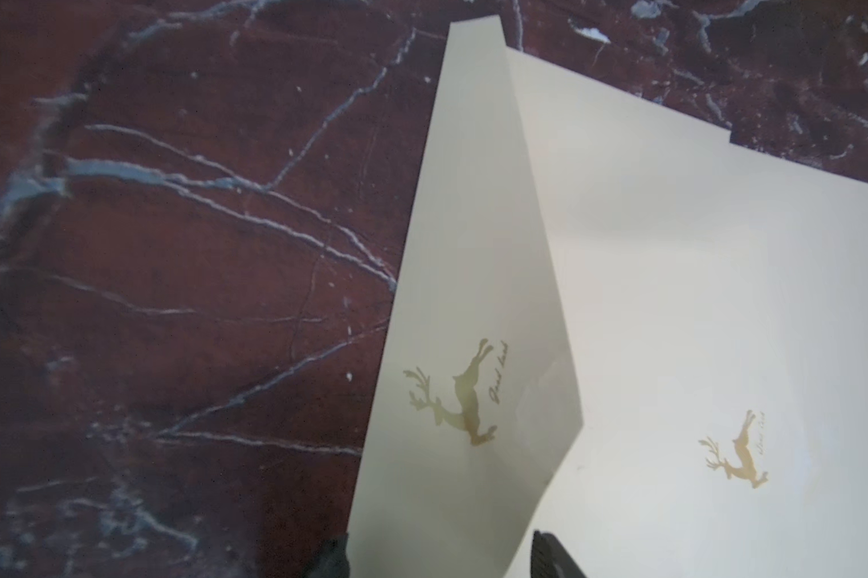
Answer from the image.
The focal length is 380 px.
Question: How far is the cream envelope located at <720, 324> laterally from where the fingertips are in inches? Tell me briefly.
Answer: About 4.1 inches right, I think.

Question: What is the remaining forward travel for the fingers to reach the cream envelope located at <720, 324> in inches? Tell me briefly.
Answer: 2.6 inches.

Question: up/down in my cam frame to face the cream envelope located at <720, 324>
Tell me briefly.
Answer: Move the hand up.

